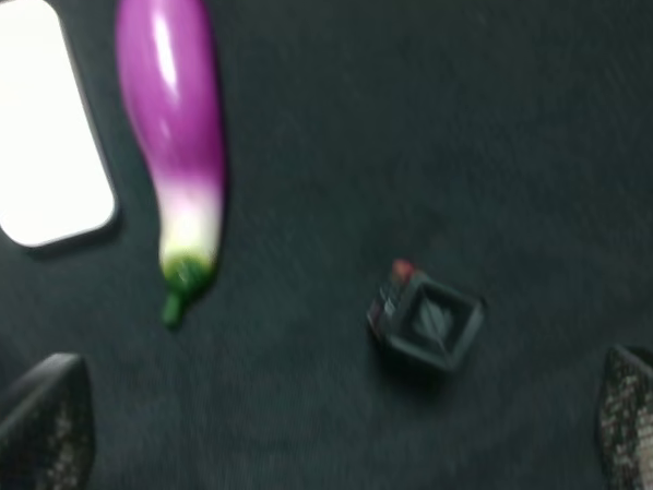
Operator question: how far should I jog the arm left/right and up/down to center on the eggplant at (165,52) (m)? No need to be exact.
The gripper is lined up with the eggplant once it moves 0.08 m to the left and 0.03 m up.
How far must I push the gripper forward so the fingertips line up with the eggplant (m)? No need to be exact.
The along-axis distance from the fingertips to the eggplant works out to 0.25 m.
